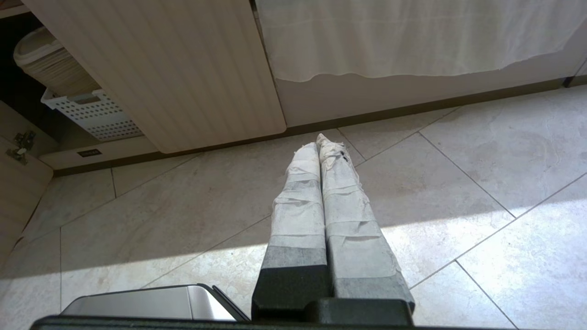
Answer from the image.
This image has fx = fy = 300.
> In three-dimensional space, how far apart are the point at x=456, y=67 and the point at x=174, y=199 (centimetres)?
84.9 cm
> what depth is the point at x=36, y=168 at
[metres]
0.908 m
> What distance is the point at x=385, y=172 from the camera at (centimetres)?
78.7 cm
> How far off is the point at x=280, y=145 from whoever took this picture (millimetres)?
915 mm
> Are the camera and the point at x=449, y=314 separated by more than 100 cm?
no
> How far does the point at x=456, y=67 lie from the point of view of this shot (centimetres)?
72.3 cm
